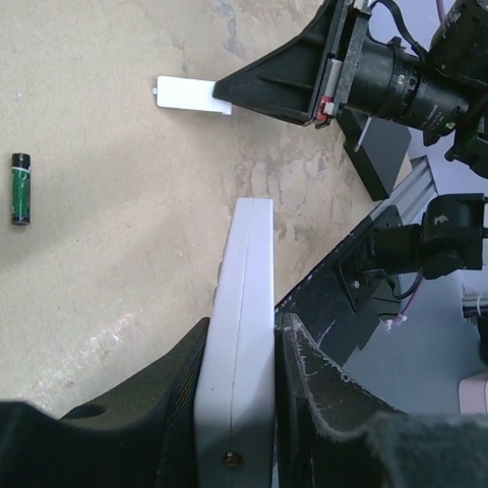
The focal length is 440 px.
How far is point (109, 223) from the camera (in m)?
0.31
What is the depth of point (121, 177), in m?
0.32
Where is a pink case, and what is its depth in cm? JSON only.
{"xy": [478, 386], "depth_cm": 75.6}
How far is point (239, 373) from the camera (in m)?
0.11
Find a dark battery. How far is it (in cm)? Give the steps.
Location: (20, 219)
Edge pixels: (20, 154), (20, 225)
Apparent span = 225 − 154 = 71 px
Physical span ≈ 4.3 cm
Distance = focal length × physical span / apparent span = 440 × 4.3 / 71 = 26.6 cm
